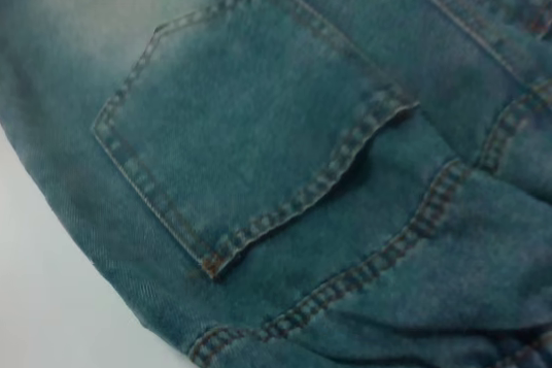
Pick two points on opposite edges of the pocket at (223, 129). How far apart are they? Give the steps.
Actual size ≈ 12.3 cm
Edges: (148, 206), (328, 24)
Size in the image = √((328 − 148)² + (206 − 24)²) = 256 px
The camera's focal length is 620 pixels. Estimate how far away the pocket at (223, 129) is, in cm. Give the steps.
Depth = focal length × actual size ÷ size in the image = 620 × 12.3 ÷ 256 = 29.8 cm
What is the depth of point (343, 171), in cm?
25.7
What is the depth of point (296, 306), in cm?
23.9
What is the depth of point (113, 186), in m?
0.293
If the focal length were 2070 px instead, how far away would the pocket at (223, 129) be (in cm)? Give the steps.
Depth = focal length × actual size ÷ size in the image = 2070 × 12.3 ÷ 256 = 99.5 cm
